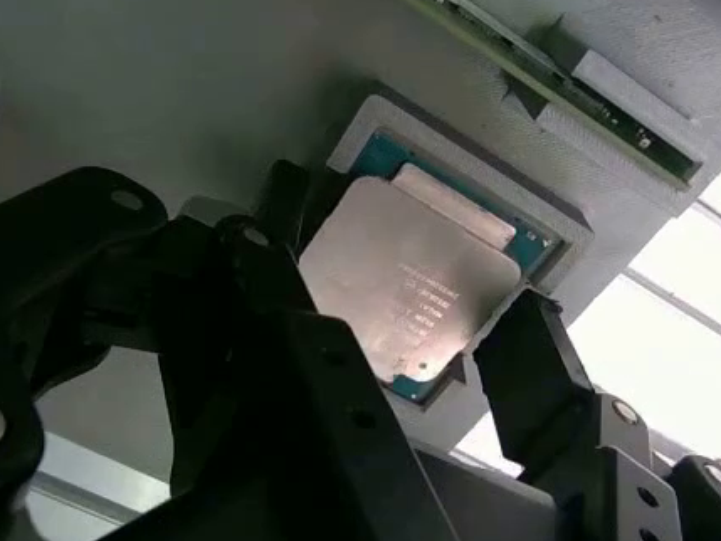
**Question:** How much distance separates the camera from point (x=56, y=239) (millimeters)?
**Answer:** 88 mm.

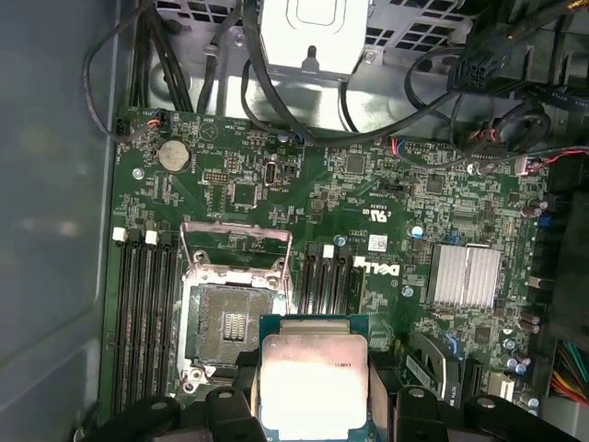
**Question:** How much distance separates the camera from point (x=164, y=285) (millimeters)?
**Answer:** 254 mm.

